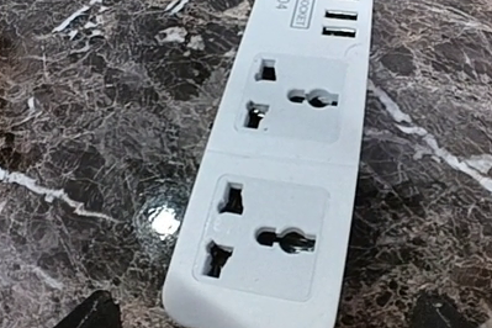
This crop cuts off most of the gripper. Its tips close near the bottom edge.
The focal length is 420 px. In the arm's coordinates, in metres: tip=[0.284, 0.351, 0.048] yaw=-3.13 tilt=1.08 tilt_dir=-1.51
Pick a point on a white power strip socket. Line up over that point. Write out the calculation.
White power strip socket: pixel (262, 244)
Going straight down, the gripper lands at: (271, 322)
Gap right in the picture: about -0.002 m
Gap up in the picture: about 0.022 m
Picture right, in the arm's axes = (cos(yaw), sin(yaw)) = (cos(-3.13), sin(-3.13)) = (-1.000, -0.012)
Picture up, in the arm's axes = (-sin(yaw), cos(yaw)) = (0.012, -1.000)
Move = gap right * picture right + gap up * picture up = -0.002 * (-1.000, -0.012) + 0.022 * (0.012, -1.000) = (0.002, -0.022) m
Goal = tip + move = (0.284, 0.351) + (0.002, -0.022) = (0.286, 0.329) m
Distance to move = sqrt(0.002^2 + (-0.022)^2) = 0.022 m
Lined up before moving (within 0.02 m)? 0.022 >= 0.02, so no
